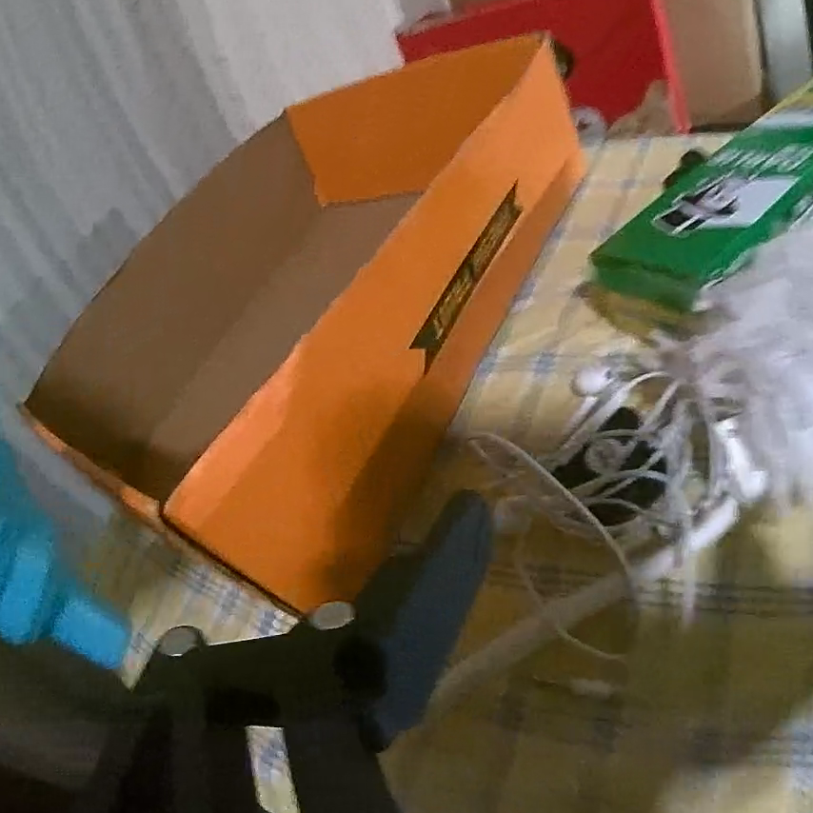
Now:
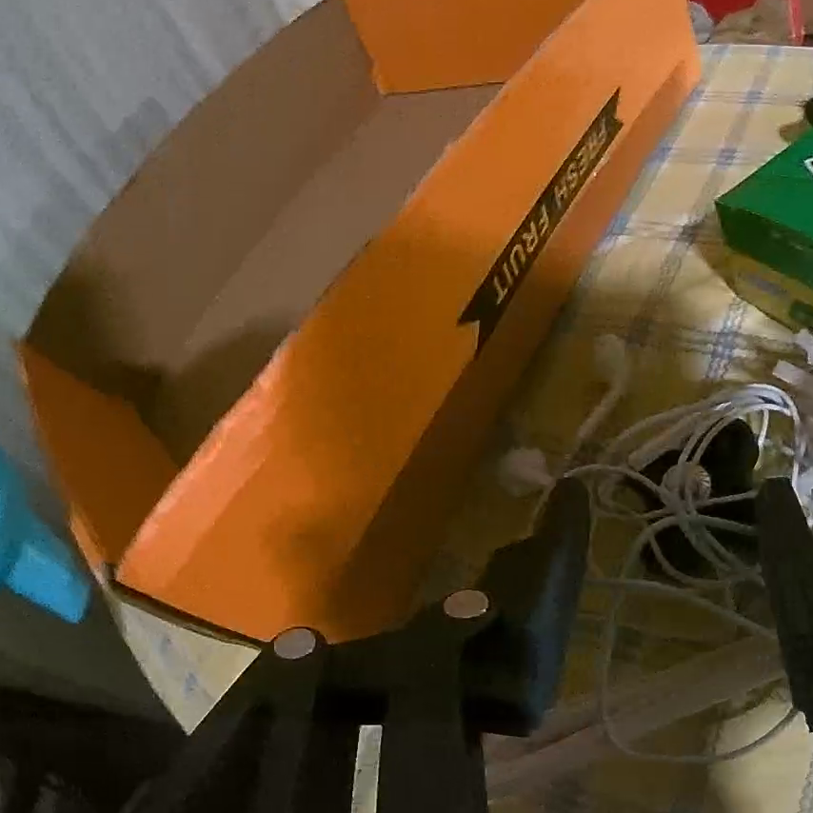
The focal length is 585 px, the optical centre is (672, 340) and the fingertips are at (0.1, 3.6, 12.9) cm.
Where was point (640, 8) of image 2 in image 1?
[530, 119]
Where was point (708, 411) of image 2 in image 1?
[597, 406]
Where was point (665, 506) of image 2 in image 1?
[554, 487]
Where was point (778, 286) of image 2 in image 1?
[640, 311]
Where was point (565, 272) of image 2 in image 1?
[486, 330]
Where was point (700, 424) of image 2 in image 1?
[589, 420]
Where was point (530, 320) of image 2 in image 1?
[461, 365]
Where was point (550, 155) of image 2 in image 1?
[466, 235]
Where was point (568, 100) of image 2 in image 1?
[477, 194]
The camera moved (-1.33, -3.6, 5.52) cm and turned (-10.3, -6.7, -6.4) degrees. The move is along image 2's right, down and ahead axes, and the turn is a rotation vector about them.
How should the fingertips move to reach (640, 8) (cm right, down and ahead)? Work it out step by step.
Match in image 1: (530, 119)
Lens distortion: too large to triangulate
Depth: about 18.7 cm
Right of the camera: about -1.2 cm
Down from the camera: about -12.0 cm
From the fingertips = (right, down, depth) - fingertips = (-1.2, -12.0, 18.7) - (0.1, 3.6, 12.9) = (-1.3, -15.6, 5.8) cm
If I closed now, would that point be between the fingertips? no
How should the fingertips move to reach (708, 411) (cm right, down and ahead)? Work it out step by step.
Match in image 1: (597, 406)
Lens distortion: small
With the camera's turn undone = (597, 406) rotated by (10.3, 6.7, 6.4) degrees = (665, 296)
Disparity in y = 296 - 411 = -115 px
Pixels from centre = 296 - 340 = -44 px
Depth = (focal length * move down - pixels from centre * move ahead) / disparity = (585 * (-3.6) - (-44) * 5.52) / (-115) = (-2106 - (-242.88)) / (-115) = -1863.12 / (-115) = 16.2 cm
Right of the camera = (x - centre x) * depth / focal length = (708 - 672) * 16.2 / 585 = 1.0 cm
Down from the camera = (y - centre y) * depth / focal length = (411 - 340) * 16.2 / 585 = 2.0 cm
From the fingertips = (right, down, depth) - fingertips = (1.0, 2.0, 16.2) - (0.1, 3.6, 12.9) = (0.9, -1.6, 3.3) cm
If I closed now, would that point be between the fingertips? no
